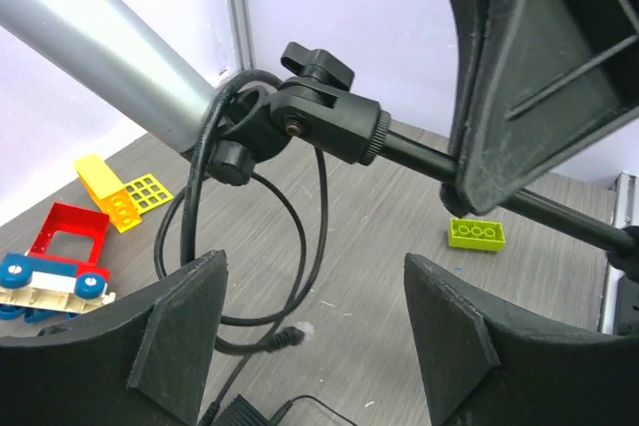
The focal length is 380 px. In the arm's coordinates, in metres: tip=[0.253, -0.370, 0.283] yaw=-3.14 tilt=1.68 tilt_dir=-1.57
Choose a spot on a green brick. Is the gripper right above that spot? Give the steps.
Green brick: pixel (474, 234)
Where the gripper would land: below the image
Gap right in the image ≈ 0.188 m
Gap up in the image ≈ 0.231 m
Image right, in the arm's axes = (cos(yaw), sin(yaw)) = (cos(-3.14), sin(-3.14)) = (-1.000, -0.002)
Image up, in the arm's axes = (-sin(yaw), cos(yaw)) = (0.002, -1.000)
Move = gap right * image right + gap up * image up = 0.188 * (-1.000, -0.002) + 0.231 * (0.002, -1.000) = (-0.188, -0.231) m
Target = tip + move = (0.253, -0.370) + (-0.188, -0.231) = (0.065, -0.601) m
Distance to move = sqrt((-0.188)^2 + (-0.231)^2) = 0.298 m
Lined up (within 0.02 m)? 0.298 >= 0.02, so no
